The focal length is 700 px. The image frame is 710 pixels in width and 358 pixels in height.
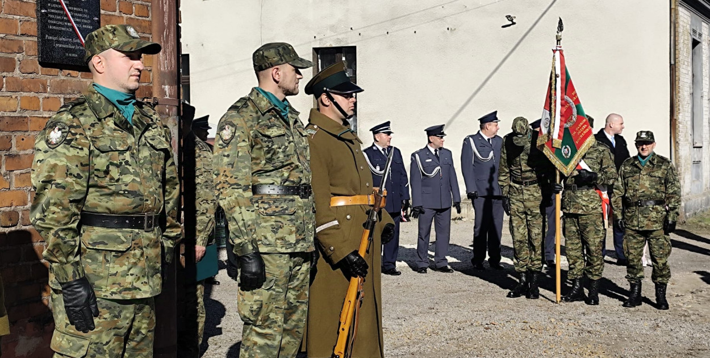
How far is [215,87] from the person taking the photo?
1758cm

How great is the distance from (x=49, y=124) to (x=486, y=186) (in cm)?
788

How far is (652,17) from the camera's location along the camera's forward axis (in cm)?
1425

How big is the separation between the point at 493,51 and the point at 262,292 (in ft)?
41.6

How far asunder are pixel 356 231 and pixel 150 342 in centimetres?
148

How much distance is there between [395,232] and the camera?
9750 mm

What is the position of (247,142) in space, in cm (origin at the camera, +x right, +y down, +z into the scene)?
(-59, -20, 388)

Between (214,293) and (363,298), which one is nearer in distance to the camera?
(363,298)

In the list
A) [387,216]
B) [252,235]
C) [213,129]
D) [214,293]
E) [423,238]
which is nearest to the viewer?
[252,235]

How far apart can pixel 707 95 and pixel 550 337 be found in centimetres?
1410

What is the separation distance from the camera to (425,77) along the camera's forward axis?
16.1 m

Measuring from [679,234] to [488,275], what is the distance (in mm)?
5584

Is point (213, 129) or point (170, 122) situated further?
point (213, 129)

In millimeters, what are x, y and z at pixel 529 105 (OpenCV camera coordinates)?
(3777, -1591, 15180)

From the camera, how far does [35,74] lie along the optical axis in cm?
418

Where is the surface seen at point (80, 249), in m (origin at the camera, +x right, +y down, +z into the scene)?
(-1.23, 0.32, 3.14)

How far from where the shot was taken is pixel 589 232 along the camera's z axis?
7664mm

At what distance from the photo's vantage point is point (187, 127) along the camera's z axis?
5.58 meters

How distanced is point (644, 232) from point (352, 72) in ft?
34.1

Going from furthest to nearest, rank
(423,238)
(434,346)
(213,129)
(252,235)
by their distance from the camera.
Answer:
(213,129)
(423,238)
(434,346)
(252,235)

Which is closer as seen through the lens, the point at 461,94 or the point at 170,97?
the point at 170,97

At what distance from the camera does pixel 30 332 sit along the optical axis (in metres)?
4.19

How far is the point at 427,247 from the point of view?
9766mm
